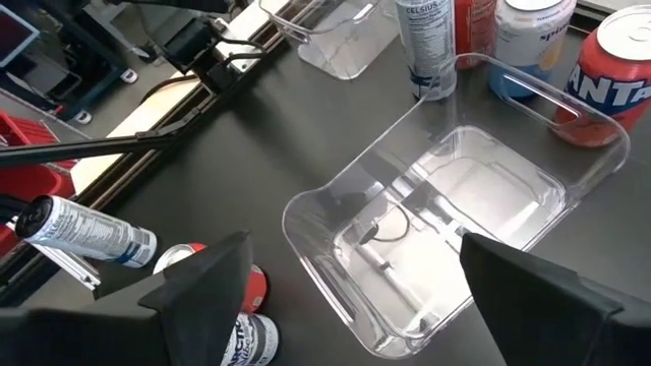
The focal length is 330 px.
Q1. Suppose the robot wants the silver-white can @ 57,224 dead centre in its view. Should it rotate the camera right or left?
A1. left

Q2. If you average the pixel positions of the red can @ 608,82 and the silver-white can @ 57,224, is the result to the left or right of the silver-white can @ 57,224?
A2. right

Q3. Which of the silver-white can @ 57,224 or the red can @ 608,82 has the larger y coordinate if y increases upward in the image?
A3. the red can

